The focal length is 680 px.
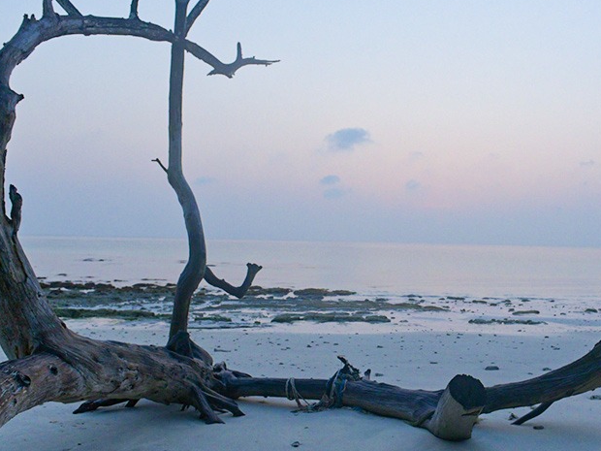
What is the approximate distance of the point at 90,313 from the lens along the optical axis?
19394 mm

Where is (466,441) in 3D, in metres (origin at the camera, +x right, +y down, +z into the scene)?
(1.34, 1.74, 5.41)

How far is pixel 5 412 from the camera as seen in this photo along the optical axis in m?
4.11

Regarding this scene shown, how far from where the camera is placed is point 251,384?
281 inches

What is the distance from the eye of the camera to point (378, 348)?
498 inches

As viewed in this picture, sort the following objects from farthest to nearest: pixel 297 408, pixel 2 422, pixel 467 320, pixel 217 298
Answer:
pixel 217 298, pixel 467 320, pixel 297 408, pixel 2 422

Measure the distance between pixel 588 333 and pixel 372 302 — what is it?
10.4 meters

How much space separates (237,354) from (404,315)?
10.1 metres

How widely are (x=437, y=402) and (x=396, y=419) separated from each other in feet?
1.78

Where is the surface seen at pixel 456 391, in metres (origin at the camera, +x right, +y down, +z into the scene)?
(1.18, 1.26, 5.12)

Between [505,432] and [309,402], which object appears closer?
[505,432]

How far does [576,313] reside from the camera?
21899 mm

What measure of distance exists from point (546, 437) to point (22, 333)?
4295 millimetres

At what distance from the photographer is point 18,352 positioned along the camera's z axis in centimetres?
504

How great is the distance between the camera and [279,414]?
6682mm

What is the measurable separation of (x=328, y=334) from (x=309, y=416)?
8.74m

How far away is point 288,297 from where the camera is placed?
92.8 ft

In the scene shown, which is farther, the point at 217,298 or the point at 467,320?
the point at 217,298

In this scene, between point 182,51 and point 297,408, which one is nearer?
point 297,408

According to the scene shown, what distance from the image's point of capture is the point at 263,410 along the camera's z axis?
688cm

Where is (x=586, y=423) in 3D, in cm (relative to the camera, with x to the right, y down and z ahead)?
(267, 184, 624)

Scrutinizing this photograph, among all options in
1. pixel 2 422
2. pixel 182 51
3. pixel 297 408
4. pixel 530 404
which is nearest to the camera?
pixel 2 422

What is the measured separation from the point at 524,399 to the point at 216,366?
10.9ft
